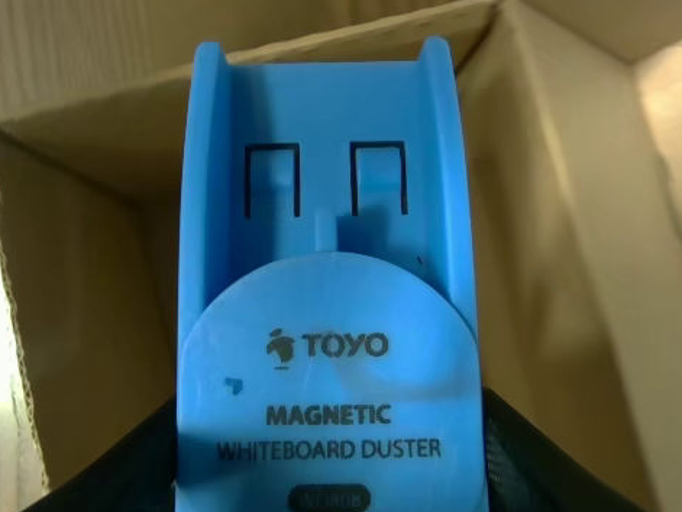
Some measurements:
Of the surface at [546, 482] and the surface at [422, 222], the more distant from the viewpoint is the surface at [422, 222].
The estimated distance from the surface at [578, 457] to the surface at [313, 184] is 12.3 cm.
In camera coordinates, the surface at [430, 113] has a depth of 9.2 cm.
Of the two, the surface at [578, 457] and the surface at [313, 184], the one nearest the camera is the surface at [313, 184].
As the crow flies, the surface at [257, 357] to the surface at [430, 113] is 5.6 cm.
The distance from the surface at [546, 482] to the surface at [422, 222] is 4.9 cm.
